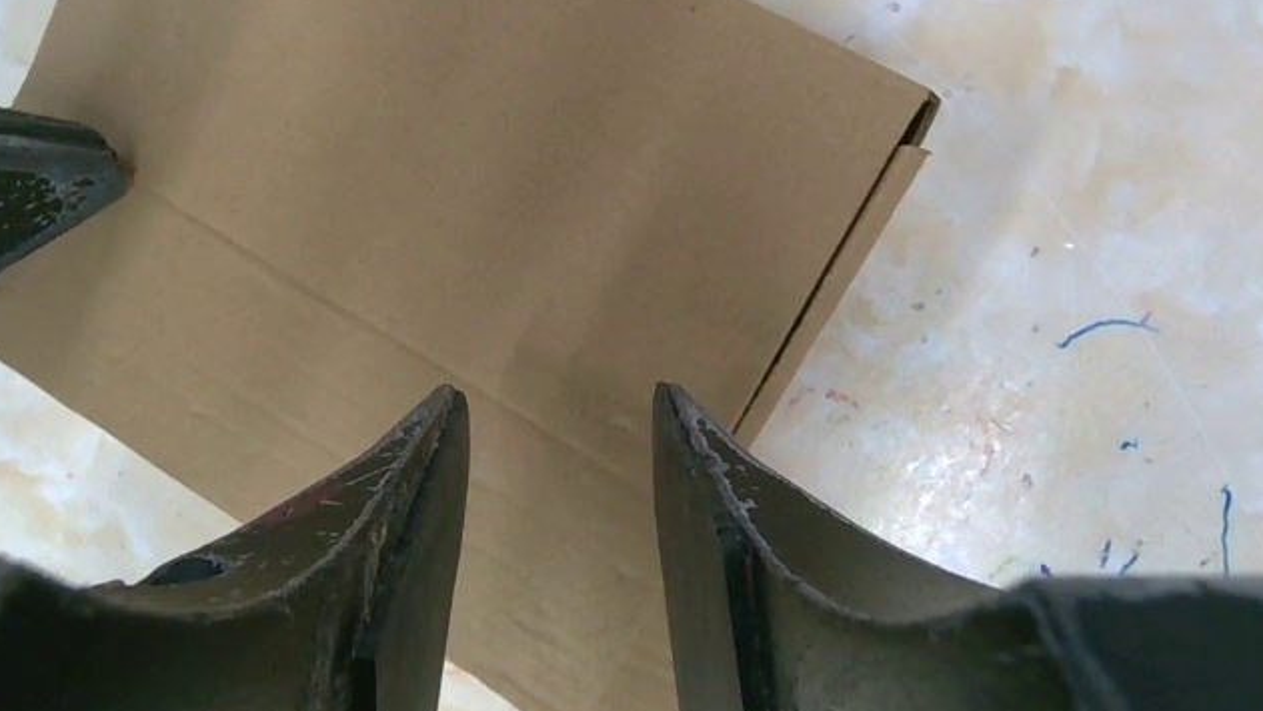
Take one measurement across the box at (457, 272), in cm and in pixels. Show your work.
Actual span ≈ 17.6 cm
Edges: (33, 67), (760, 419)
Span in the image = √((760 − 33)² + (419 − 67)²) = 808 px
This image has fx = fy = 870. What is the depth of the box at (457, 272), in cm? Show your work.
Distance from the camera = focal length × actual span / span in the image = 870 × 17.6 / 808 = 19.0 cm
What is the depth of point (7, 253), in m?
0.169
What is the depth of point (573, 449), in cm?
17.1
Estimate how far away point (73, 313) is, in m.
0.190
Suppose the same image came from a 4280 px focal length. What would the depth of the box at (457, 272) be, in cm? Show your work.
Distance from the camera = focal length × actual span / span in the image = 4280 × 17.6 / 808 = 93.2 cm
